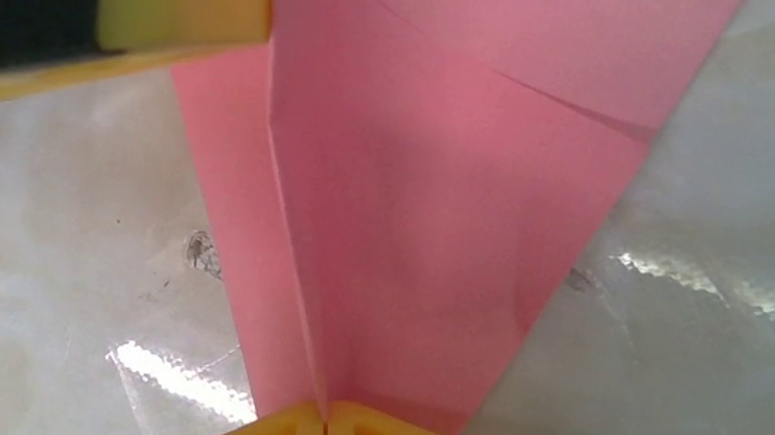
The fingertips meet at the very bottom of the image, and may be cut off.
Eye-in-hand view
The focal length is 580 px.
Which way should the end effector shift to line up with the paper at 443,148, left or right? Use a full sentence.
The side of the gripper that the paper at 443,148 is on is the right.

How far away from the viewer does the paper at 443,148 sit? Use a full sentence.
The distance between the lens and the paper at 443,148 is 8.6 cm.

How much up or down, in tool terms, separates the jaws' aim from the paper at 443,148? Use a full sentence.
To line the gripper up with the paper at 443,148 in its own frame, it must move 4.3 cm up.

